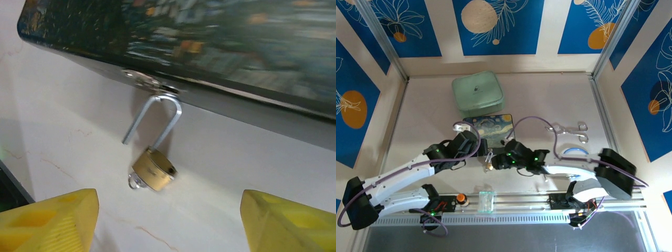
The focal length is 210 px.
(1) Lateral shift needed to align the end effector with the key at (135, 181), in inches?
Solution: Left 1.2 inches
(2) How far do the arm's fingertips sit from the padlock at (153, 169), in inches?
Solution: Around 2.5 inches
(3) The box at (236, 42): nearer than 5 inches to the end effector's fingertips?
Solution: Yep
(4) Need the vertical delta between the gripper's pointing axis and the latch at (148, 81) in tool coordinates. I need it in inches.
Solution: Up 1.8 inches
(5) Is the latch at (148, 81) positioned to the left or right of the gripper in this frame?
Solution: Left
(6) Project the fingertip-to-latch at (148, 81) vector onto the approach axis: how long is it, in inches?
Solution: Around 1.3 inches
(7) find the forward offset of the key at (135, 181) from the fingertips along the approach axis
I need it in inches.
Solution: Around 2.9 inches
